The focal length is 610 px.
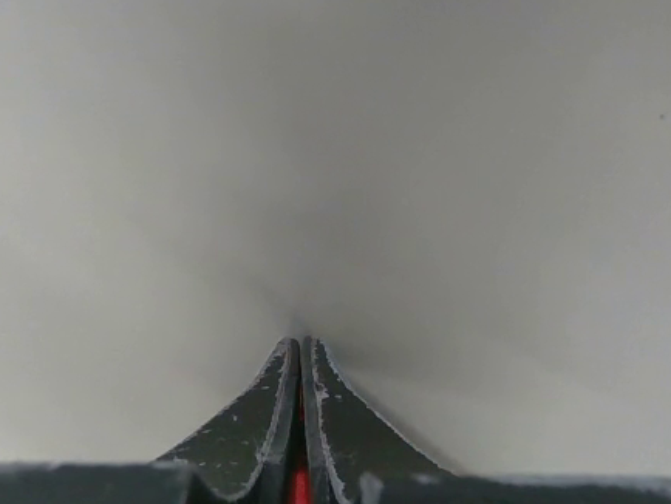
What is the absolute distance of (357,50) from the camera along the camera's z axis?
13.3 centimetres

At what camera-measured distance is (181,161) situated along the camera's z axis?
151 millimetres

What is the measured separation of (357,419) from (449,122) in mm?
68

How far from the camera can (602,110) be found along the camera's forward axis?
12.1cm

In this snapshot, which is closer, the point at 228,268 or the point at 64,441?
the point at 228,268

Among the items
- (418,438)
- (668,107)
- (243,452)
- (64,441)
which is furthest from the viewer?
(64,441)

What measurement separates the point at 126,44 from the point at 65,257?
2.41 inches

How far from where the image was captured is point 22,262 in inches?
6.79

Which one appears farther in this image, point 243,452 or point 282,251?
point 282,251

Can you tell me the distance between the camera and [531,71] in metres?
0.123

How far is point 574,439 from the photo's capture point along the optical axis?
0.446 feet

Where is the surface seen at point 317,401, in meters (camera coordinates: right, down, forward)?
(-0.003, 0.025, 0.100)

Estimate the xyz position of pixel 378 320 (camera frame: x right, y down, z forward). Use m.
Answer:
(0.010, 0.016, 0.144)

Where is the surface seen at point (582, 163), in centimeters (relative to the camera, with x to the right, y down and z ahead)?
(5.0, -1.8, 12.4)

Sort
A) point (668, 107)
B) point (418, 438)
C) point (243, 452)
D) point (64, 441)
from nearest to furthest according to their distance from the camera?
point (243, 452)
point (668, 107)
point (418, 438)
point (64, 441)

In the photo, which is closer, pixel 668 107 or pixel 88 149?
pixel 668 107

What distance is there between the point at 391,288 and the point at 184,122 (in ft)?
0.212

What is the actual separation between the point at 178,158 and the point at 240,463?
0.094m

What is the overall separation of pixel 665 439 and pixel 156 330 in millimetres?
126

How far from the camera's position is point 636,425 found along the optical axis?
0.132 m

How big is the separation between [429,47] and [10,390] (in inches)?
6.28

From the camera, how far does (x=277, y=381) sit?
11.0 centimetres

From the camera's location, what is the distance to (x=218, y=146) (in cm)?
14.7
